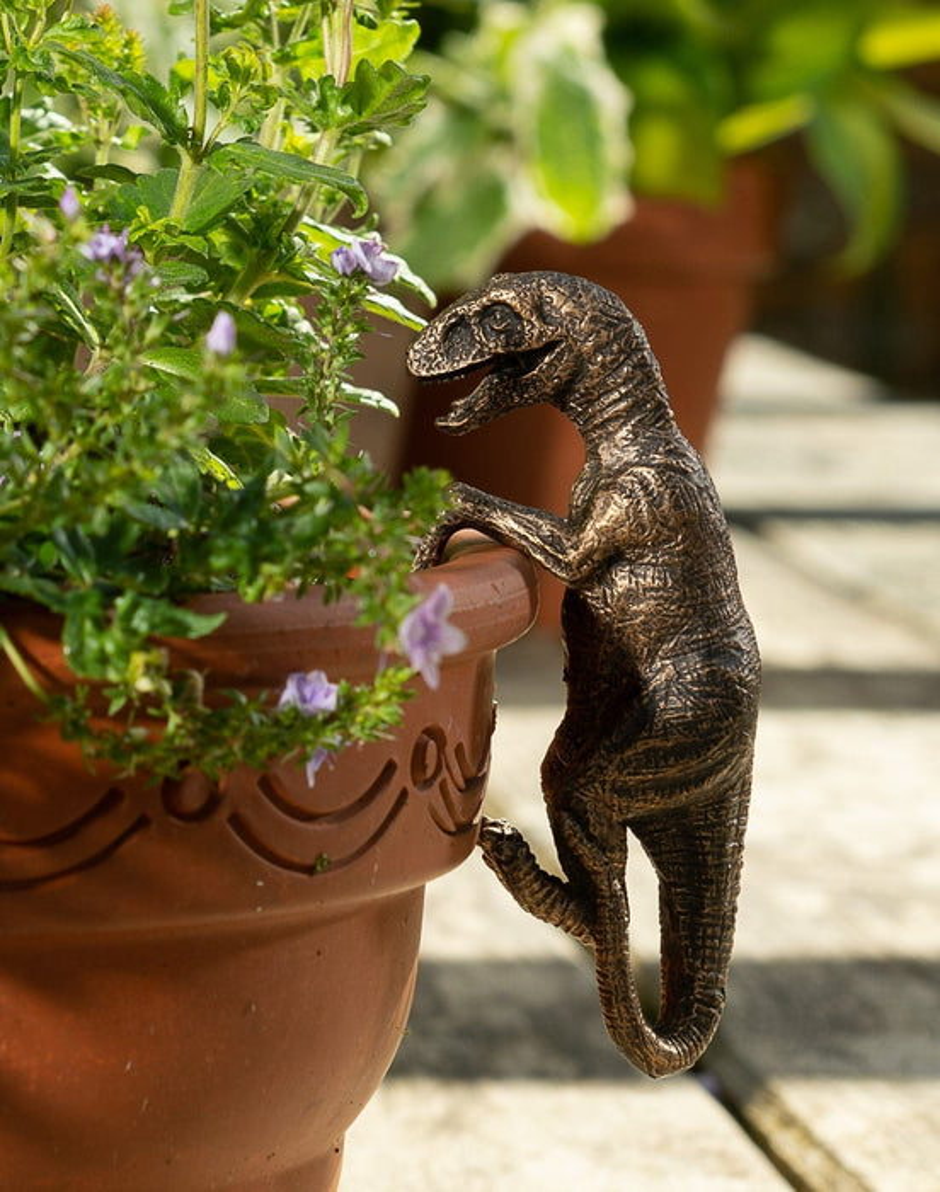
(1) Please tell me the depth of the bronze velociraptor figurine as seen from the camera.
Solution: about 56.8 cm
(2) The spot at x=557, y=307: more than 100 cm from the lens or not? Return a boolean.
Solution: false
(3) the depth at the spot at x=196, y=910?
Solution: about 51.1 cm
(4) The spot at x=189, y=790 — depth?
Solution: about 50.7 cm
(5) Give me the depth of the spot at x=26, y=50.
Solution: about 53.5 cm
